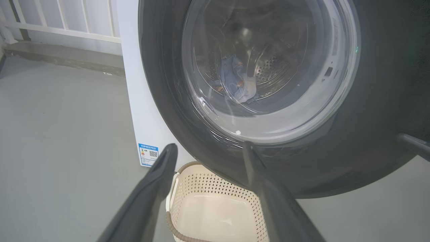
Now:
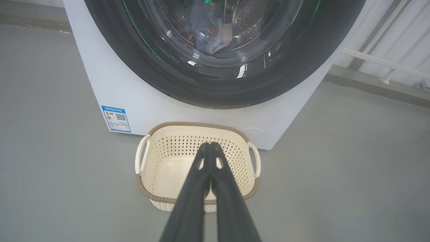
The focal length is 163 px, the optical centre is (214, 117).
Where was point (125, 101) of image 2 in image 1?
[159, 140]
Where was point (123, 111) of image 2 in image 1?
[157, 148]
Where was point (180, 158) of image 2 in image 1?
[203, 196]
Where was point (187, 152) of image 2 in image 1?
[209, 190]
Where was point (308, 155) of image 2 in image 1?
[331, 200]
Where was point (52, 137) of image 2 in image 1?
[90, 167]
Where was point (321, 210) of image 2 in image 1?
out of view
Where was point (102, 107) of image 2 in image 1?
[139, 144]
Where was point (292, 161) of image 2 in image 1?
[314, 206]
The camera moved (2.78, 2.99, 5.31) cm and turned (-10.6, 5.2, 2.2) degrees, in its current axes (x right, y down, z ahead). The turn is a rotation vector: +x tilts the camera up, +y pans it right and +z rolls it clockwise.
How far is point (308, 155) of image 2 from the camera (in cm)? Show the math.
Same point in image 1: (331, 200)
Lens distortion: small
With the camera's turn undone = (331, 200) rotated by (10.6, -5.2, -2.2) degrees = (305, 158)
Parallax in x = 305 - 308 = -3 px, too small to triangulate
Estimated depth ≈ 62.8 cm
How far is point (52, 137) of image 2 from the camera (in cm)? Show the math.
Same point in image 1: (90, 167)
Lens distortion: too large to triangulate
Estimated depth ≈ 48.8 cm
